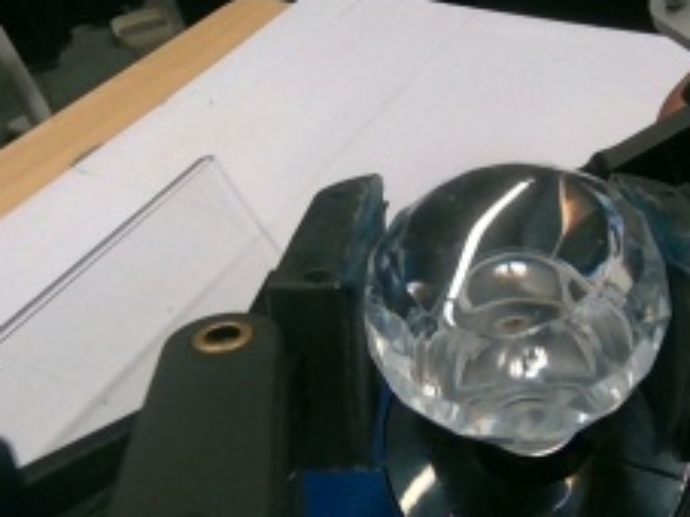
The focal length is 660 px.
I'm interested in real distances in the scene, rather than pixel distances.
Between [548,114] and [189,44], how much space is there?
0.322 m

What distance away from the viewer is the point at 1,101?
1.932 m

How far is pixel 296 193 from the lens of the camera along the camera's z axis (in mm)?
386

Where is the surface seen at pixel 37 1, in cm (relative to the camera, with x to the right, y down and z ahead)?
(-78.0, -66.7, 187.9)

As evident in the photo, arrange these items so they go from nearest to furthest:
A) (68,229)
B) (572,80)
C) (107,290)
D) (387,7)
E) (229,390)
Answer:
1. (229,390)
2. (107,290)
3. (68,229)
4. (572,80)
5. (387,7)

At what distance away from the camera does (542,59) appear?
448 mm

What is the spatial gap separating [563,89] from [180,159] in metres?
0.248

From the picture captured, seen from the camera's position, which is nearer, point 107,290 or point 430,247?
point 430,247

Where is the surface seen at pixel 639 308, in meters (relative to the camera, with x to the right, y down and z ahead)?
(0.039, 0.007, 0.082)

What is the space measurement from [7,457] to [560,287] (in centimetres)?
6.5

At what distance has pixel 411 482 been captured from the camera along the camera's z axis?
0.099m

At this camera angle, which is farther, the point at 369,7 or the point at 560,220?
the point at 369,7

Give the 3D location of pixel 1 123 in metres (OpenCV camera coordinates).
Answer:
(-0.860, -0.345, 1.858)

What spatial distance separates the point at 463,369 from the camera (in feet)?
0.271

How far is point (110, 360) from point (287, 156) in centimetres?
20.2

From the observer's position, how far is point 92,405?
23.8 centimetres

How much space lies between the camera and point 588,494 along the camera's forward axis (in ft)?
0.305

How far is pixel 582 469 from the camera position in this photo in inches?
3.70

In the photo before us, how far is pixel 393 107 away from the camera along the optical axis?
1.425ft

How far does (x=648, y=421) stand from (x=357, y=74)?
1.340ft

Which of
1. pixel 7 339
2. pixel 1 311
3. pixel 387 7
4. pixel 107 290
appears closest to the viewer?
pixel 7 339

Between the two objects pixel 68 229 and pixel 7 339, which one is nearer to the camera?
pixel 7 339

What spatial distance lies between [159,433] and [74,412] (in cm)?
18.4
